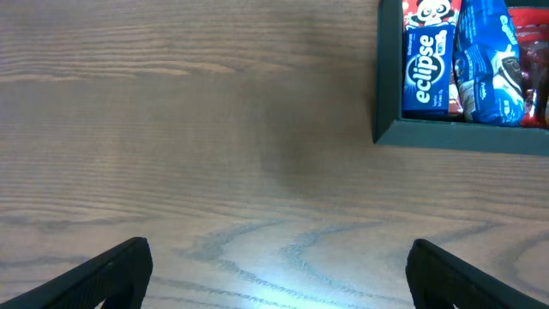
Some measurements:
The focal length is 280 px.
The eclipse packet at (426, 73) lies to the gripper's right.
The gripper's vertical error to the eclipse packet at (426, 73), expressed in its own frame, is 2.9 cm up.
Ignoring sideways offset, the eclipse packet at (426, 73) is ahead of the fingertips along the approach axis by 18.1 cm.
